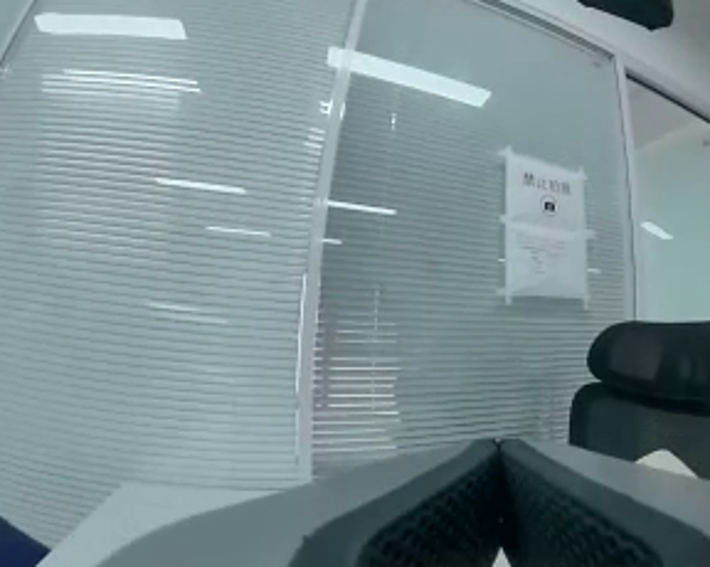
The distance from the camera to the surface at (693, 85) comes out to 119 cm.
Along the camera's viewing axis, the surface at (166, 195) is 93 cm out.
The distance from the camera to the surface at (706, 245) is 117 cm.
